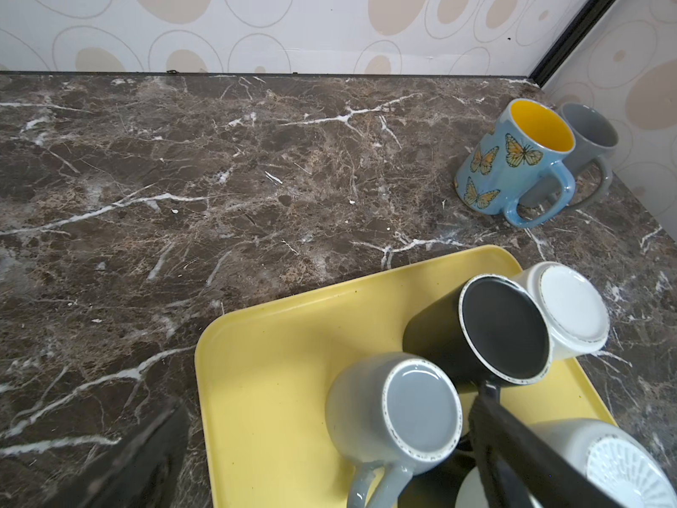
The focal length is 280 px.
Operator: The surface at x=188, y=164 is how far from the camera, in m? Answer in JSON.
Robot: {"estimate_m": 0.336}
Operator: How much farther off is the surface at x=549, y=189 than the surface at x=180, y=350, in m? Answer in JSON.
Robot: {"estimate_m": 0.162}
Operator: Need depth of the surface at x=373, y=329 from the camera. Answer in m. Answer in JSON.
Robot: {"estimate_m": 0.296}
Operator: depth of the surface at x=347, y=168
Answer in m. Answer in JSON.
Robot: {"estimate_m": 0.394}
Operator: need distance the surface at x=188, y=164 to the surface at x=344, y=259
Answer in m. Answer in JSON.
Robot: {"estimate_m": 0.215}
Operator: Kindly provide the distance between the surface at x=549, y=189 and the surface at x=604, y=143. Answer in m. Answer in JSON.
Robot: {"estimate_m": 0.075}
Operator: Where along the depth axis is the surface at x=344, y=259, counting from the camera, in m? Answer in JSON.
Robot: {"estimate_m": 0.329}
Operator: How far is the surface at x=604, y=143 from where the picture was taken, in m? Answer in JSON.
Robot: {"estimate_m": 0.381}
